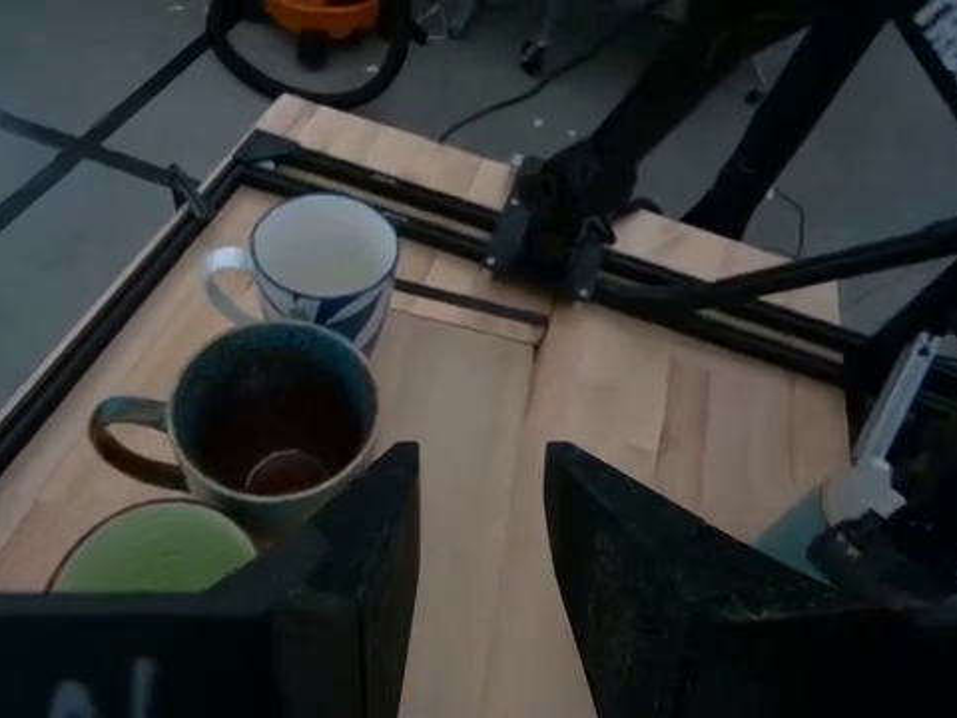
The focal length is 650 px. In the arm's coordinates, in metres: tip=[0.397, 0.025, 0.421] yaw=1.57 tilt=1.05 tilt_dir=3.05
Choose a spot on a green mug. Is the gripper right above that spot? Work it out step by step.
Green mug: pixel (170, 545)
Going straight down, the gripper lands: below the image
Gap right in the image ≈ -0.100 m
Gap up in the image ≈ 0.065 m
Image right, in the arm's axes = (cos(yaw), sin(yaw)) = (cos(1.57), sin(1.57)) = (0.001, 1.000)
Image up, in the arm's axes = (-sin(yaw), cos(yaw)) = (-1.000, 0.001)
Move = gap right · image right + gap up · image up = -0.100 · (0.001, 1.000) + 0.065 · (-1.000, 0.001) = (-0.065, -0.100) m
Target = tip + move = (0.397, 0.025) + (-0.065, -0.100) = (0.332, -0.075) m
Length of the move = √((-0.065)² + (-0.100)²) = 0.119 m
Lined up (within 0.02 m)? 0.119 ≥ 0.02, so no
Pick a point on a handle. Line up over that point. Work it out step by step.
Handle: pixel (124, 409)
Going straight down, the gripper lands: below the image
Gap right in the image ≈ -0.131 m
Gap up in the image ≈ 0.121 m
Image right, in the arm's axes = (cos(yaw), sin(yaw)) = (cos(1.57), sin(1.57)) = (0.001, 1.000)
Image up, in the arm's axes = (-sin(yaw), cos(yaw)) = (-1.000, 0.001)
Move = gap right · image right + gap up · image up = -0.131 · (0.001, 1.000) + 0.121 · (-1.000, 0.001) = (-0.121, -0.131) m
Target = tip + move = (0.397, 0.025) + (-0.121, -0.131) = (0.276, -0.106) m
Length of the move = √((-0.121)² + (-0.131)²) = 0.178 m
Lined up before the move (within 0.02 m)? 0.178 ≥ 0.02, so no
